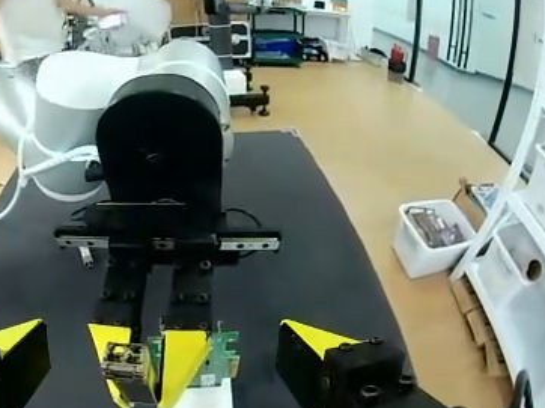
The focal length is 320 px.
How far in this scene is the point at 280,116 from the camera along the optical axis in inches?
100.97

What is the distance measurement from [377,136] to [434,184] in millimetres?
644

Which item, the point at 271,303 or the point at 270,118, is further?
the point at 270,118

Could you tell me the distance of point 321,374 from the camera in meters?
0.081

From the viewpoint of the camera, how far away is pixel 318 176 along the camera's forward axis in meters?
0.613

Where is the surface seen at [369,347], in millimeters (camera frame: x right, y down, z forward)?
(30, 39, 82)

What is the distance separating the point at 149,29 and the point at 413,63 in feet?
11.186

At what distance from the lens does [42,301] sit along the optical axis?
1.121ft

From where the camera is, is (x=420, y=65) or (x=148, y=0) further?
(x=420, y=65)

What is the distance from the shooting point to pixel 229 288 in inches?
16.07

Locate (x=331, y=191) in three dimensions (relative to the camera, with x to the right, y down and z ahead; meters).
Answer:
(0.111, -0.022, 0.582)

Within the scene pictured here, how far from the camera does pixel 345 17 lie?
4.039 metres

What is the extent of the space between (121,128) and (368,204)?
5.810ft

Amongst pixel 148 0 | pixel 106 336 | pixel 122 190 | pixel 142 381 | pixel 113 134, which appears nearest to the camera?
pixel 142 381

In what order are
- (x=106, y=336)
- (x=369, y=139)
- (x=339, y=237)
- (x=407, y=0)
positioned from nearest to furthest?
(x=106, y=336), (x=339, y=237), (x=369, y=139), (x=407, y=0)

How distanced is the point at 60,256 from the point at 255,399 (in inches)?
14.09

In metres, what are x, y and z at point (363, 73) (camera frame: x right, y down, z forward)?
(1.277, -1.656, 3.799)

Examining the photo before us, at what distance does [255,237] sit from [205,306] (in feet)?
0.160

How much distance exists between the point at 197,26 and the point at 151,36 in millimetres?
673

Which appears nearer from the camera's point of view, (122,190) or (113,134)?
(113,134)

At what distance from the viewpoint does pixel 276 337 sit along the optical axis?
359mm

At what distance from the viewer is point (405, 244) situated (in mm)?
1430

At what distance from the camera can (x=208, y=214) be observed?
188 millimetres
